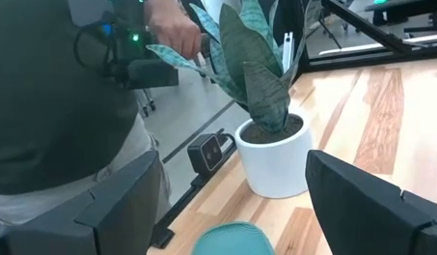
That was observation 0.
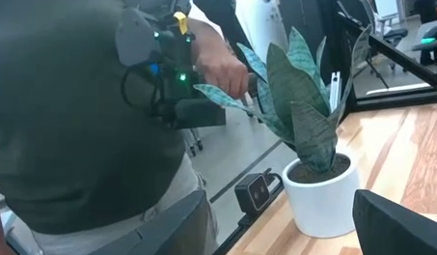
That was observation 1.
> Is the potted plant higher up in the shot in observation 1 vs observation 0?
no
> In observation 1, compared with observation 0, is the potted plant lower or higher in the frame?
lower
